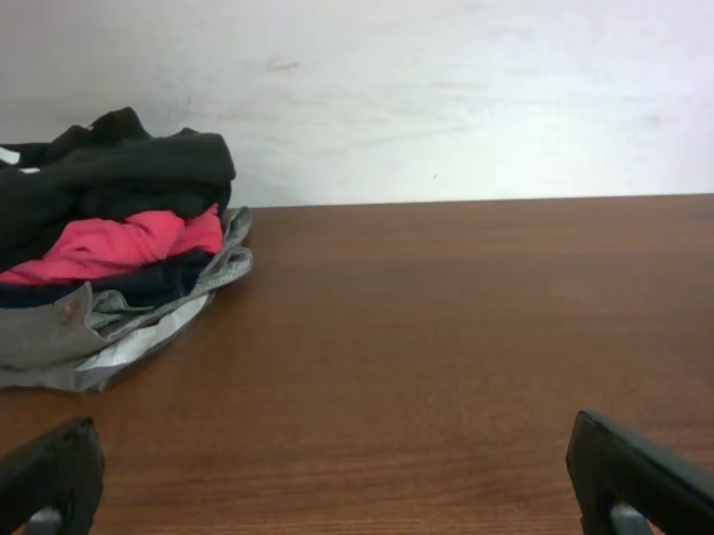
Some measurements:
[INFO] measured fingertip distance to the black fabric at <110, 173>: 0.344 metres
